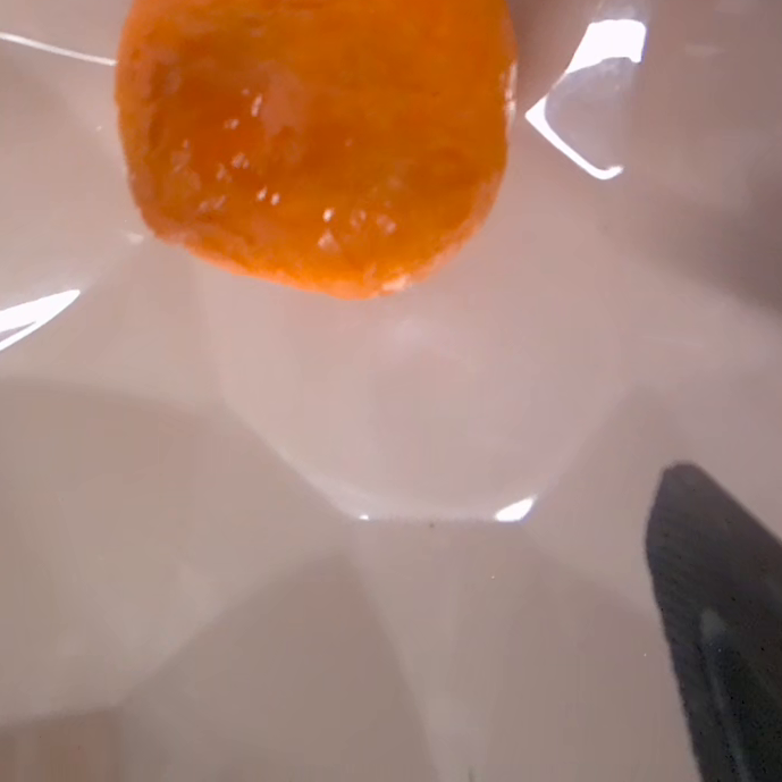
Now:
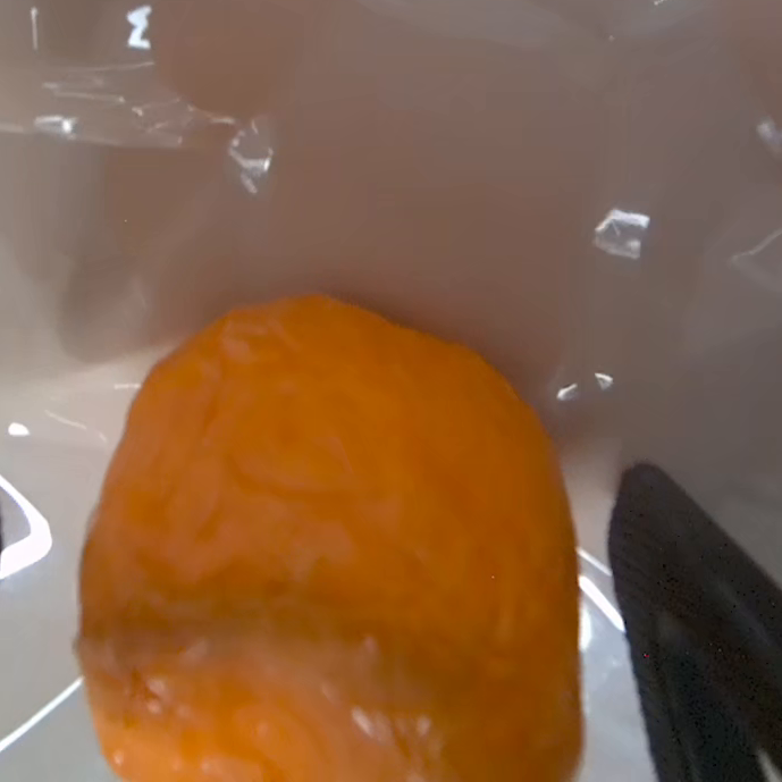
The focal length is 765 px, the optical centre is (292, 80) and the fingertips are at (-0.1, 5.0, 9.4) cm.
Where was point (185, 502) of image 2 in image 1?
out of view
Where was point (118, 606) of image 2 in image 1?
[150, 31]
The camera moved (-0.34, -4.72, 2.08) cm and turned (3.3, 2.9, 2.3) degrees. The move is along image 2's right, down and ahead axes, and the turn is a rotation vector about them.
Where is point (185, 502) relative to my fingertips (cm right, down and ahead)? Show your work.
Match in image 1: out of view, so can't triangulate
Depth ~ 7.5 cm
Right of the camera ~ -1.1 cm
Down from the camera ~ 3.9 cm
From the fingertips = (right, down, depth) - fingertips = (-1.1, 3.9, 7.5) - (-0.1, 5.0, 9.4) = (-1.0, -1.1, -1.9) cm
If I closed now, would that point be between the fingertips? no
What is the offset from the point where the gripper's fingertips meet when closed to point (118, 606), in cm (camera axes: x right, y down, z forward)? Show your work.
Match in image 1: (150, 31)
Lens distortion: small
Corrected for the turn = (150, 31) rotated by (-3.3, -2.9, -2.3) degrees = (109, 81)
Shift in y = 81 - 606 = -525 px
Pixels from centre = 81 - 80 = 1 px
Depth = (focal length * move down - pixels from centre * move ahead) / shift = (765 * (-4.72) - 1 * 2.08) / (-525) = (-3610.8 - 2.08) / (-525) = -3612.88 / (-525) = 6.9 cm
Right of the camera ~ -1.6 cm
Down from the camera ~ 4.4 cm
From the fingertips = (right, down, depth) - fingertips = (-1.6, 4.4, 6.9) - (-0.1, 5.0, 9.4) = (-1.5, -0.6, -2.5) cm
If I closed now, would that point be between the fingertips? maybe
